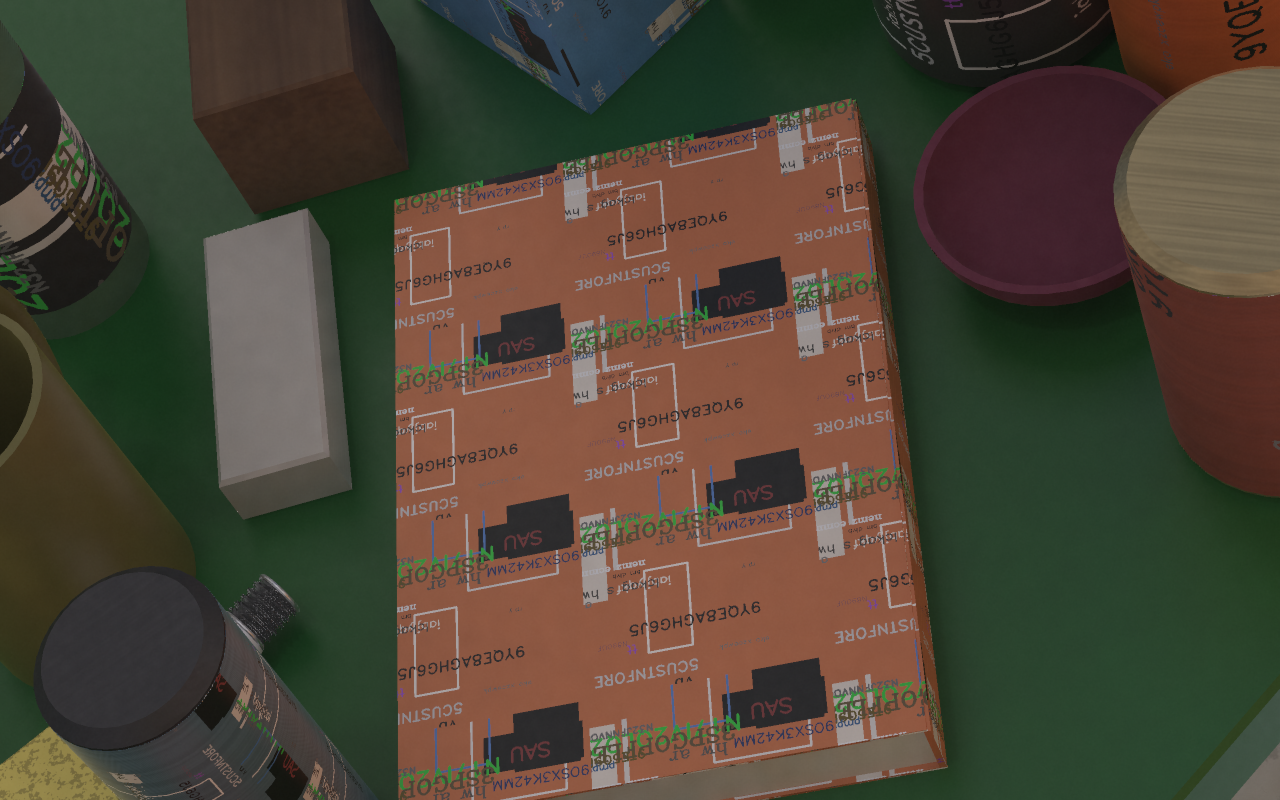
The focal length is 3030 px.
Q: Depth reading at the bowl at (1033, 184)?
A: 938 millimetres
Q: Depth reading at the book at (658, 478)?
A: 893 millimetres
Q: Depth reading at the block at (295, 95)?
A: 980 millimetres
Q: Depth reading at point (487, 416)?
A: 923 millimetres
